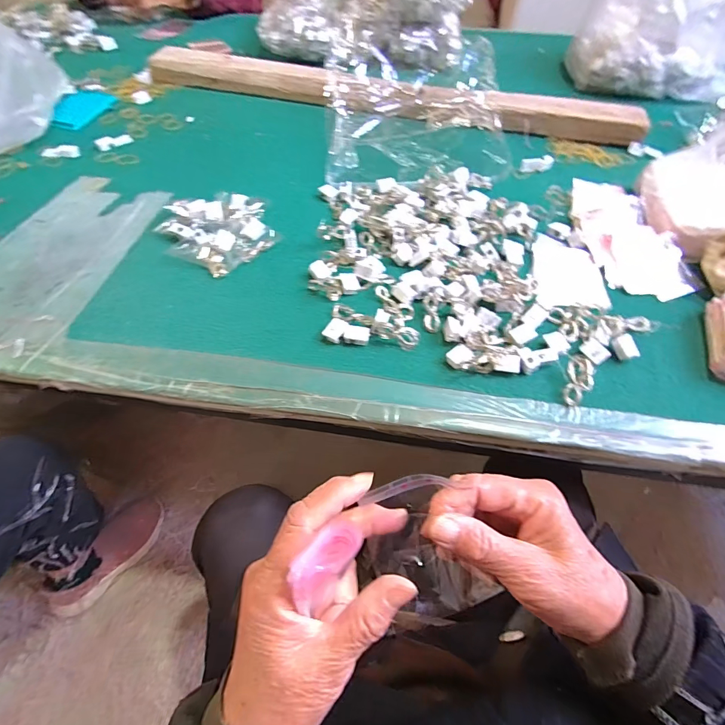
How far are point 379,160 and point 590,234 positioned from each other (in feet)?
1.24

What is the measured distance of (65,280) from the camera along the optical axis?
0.54m

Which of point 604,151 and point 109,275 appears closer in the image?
point 109,275

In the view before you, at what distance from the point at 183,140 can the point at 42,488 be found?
2.048 feet

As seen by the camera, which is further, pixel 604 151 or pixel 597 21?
pixel 597 21

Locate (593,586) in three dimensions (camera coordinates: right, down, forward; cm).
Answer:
(12.5, 12.1, 20.1)

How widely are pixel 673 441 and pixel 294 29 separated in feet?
3.52

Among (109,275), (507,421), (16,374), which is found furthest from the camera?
(109,275)

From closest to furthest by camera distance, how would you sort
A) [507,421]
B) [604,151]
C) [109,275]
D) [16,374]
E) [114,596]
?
[507,421] < [16,374] < [109,275] < [604,151] < [114,596]

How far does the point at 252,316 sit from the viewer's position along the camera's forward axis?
0.51m

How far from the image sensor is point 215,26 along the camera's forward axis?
107.2cm

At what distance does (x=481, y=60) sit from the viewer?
2.350 feet

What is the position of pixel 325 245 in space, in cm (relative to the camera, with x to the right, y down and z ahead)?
(-5.2, -17.0, 57.6)

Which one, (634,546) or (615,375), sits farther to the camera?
(634,546)

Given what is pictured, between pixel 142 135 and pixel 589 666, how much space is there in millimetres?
966

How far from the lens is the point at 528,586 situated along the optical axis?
0.20 metres

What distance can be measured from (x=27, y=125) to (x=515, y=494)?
97.6cm

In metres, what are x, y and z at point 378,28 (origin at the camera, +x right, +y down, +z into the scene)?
(0.040, -0.753, 0.899)

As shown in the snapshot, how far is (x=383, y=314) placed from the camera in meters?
0.47

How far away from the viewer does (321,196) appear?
2.078ft

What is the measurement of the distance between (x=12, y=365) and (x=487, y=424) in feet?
1.80

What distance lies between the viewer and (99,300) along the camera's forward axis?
0.53m

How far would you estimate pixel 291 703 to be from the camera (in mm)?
178
